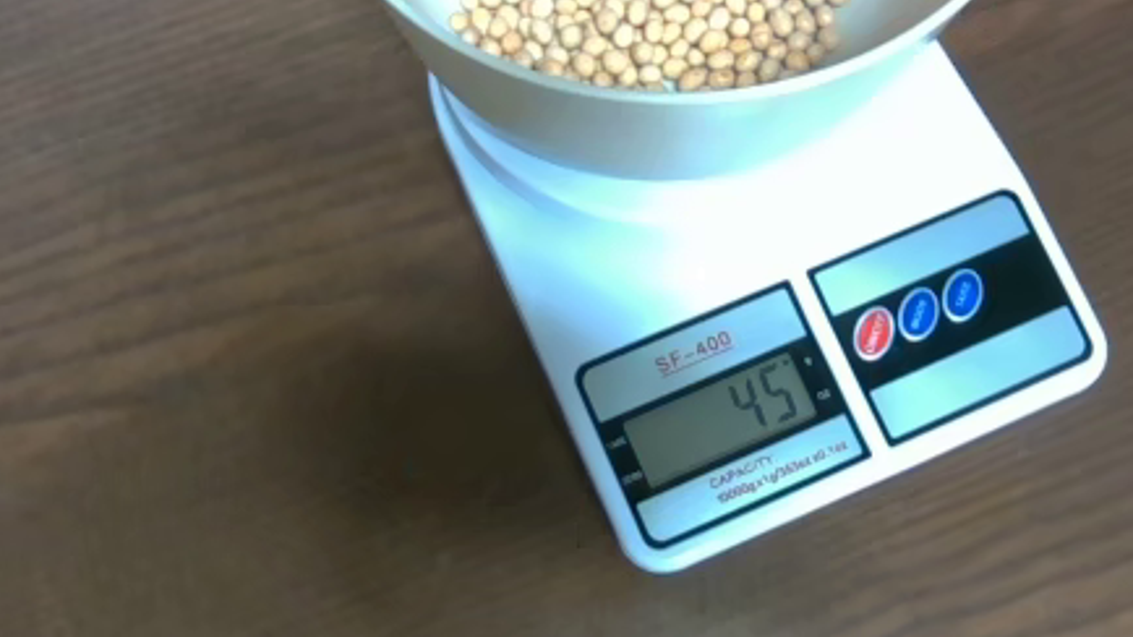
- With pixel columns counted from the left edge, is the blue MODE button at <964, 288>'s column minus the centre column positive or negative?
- Positive.
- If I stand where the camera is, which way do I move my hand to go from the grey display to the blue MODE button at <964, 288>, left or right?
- Right.
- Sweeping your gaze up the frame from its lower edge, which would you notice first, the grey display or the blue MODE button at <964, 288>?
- The grey display.
